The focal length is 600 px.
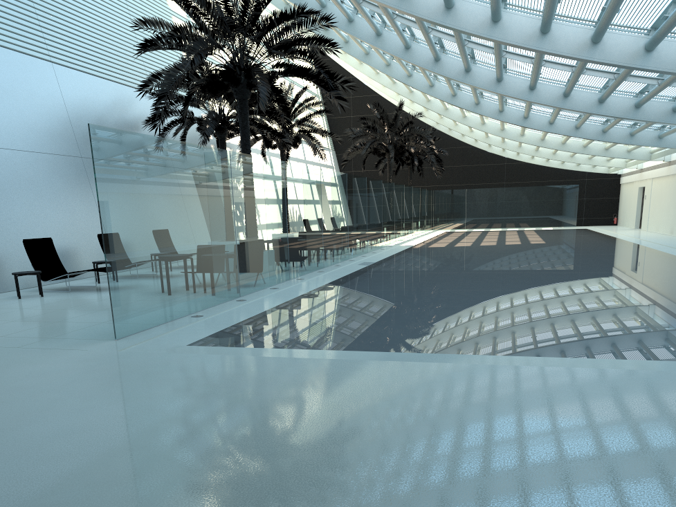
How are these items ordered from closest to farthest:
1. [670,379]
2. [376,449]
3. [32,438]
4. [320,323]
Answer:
[376,449] < [32,438] < [670,379] < [320,323]

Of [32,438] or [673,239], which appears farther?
[673,239]

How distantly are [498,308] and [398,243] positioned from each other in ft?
60.0

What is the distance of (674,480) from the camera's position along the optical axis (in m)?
3.28

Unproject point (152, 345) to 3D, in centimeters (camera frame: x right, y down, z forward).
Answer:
(-234, 115, 752)

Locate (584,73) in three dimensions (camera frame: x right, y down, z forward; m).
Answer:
(5.80, -4.14, 15.33)

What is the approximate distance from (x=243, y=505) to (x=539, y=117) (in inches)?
922

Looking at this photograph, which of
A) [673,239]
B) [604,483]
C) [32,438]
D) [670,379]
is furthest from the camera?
[673,239]

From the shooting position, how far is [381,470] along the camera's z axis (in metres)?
3.51

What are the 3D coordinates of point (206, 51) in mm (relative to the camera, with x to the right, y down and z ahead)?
(-2617, -3929, 12956)

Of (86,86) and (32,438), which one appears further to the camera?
(86,86)

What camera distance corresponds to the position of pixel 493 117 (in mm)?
24563

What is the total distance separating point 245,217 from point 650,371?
812cm

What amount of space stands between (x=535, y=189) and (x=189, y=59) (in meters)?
31.4

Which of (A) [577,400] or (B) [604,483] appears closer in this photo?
(B) [604,483]

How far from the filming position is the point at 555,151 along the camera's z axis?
3372 centimetres

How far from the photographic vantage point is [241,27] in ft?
44.1

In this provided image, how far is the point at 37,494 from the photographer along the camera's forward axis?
3.30m

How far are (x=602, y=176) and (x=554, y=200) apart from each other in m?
3.50

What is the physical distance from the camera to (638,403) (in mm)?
4647

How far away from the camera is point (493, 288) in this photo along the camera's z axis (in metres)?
12.1

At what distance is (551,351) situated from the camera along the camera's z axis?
668 centimetres

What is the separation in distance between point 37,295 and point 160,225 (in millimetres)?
5665
